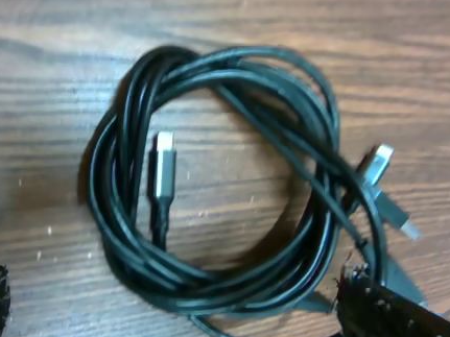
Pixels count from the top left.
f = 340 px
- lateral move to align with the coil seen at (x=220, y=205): right by 2.1 cm
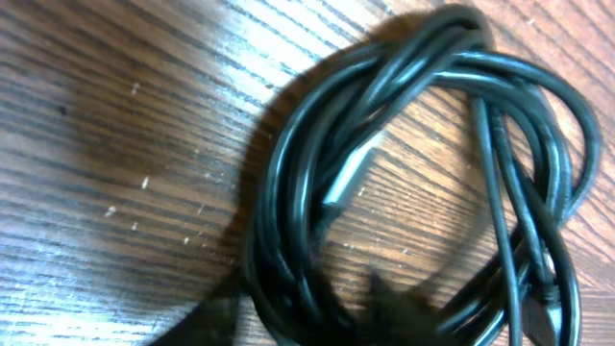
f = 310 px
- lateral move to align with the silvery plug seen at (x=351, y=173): right by 1.4 cm
